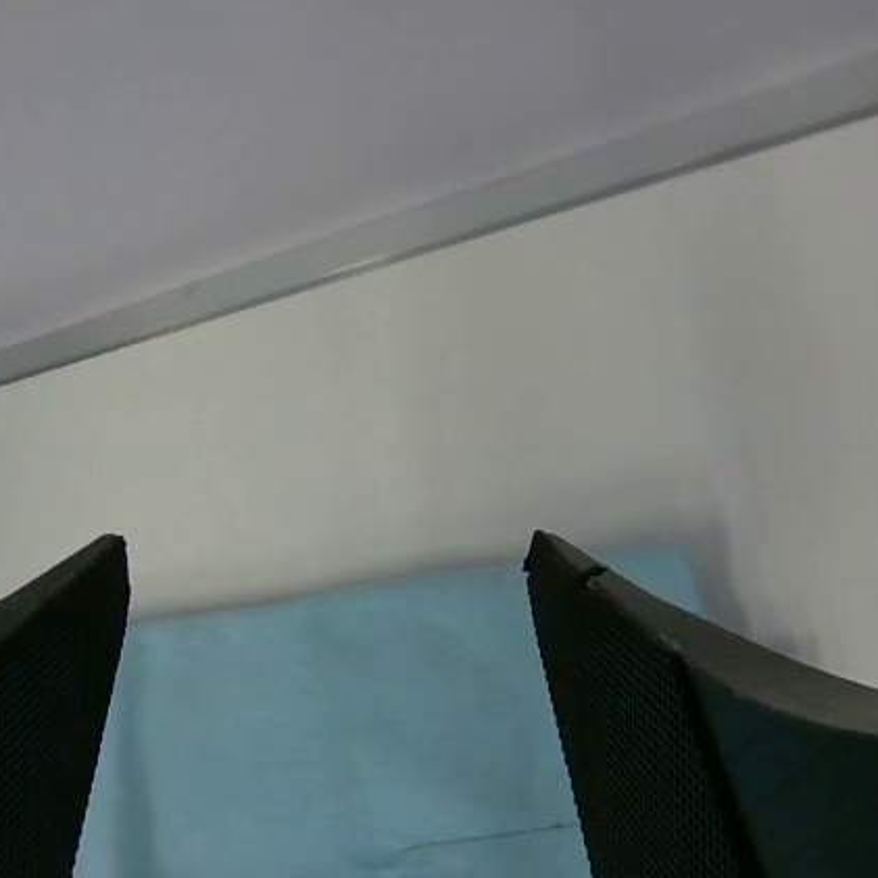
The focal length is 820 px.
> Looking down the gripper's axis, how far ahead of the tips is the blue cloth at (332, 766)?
The blue cloth at (332, 766) is 3.5 cm ahead.
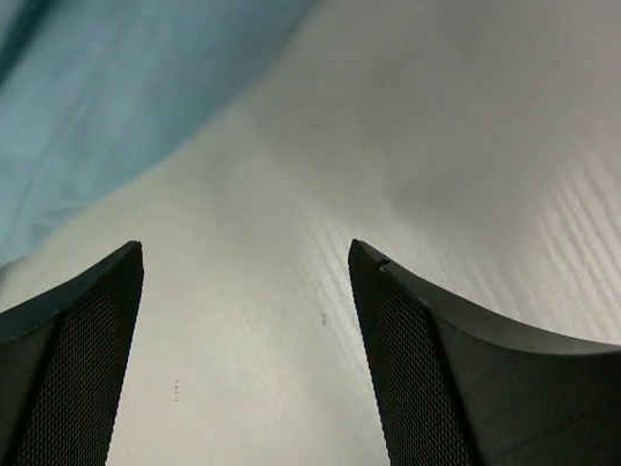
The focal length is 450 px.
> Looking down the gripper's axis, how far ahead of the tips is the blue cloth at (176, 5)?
The blue cloth at (176, 5) is 8.0 cm ahead.
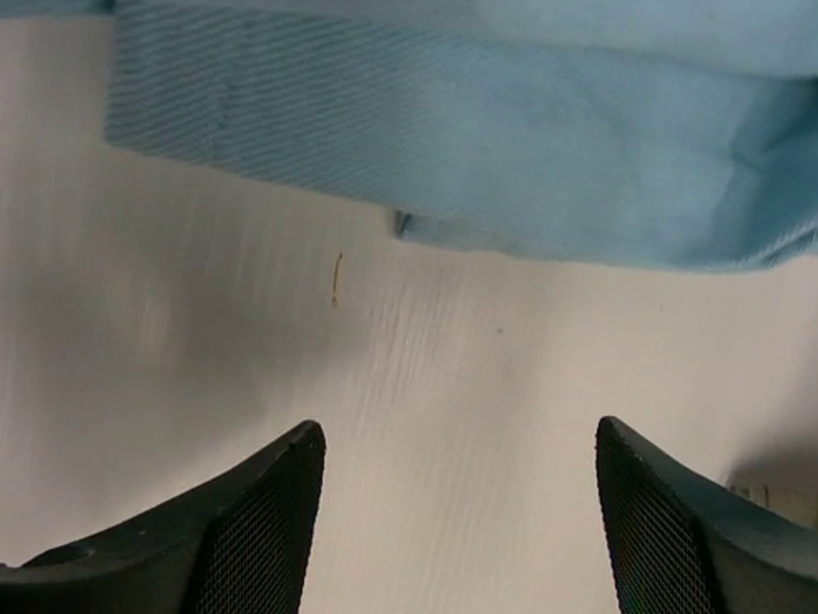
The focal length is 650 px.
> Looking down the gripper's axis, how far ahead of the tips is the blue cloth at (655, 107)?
The blue cloth at (655, 107) is 8.6 cm ahead.
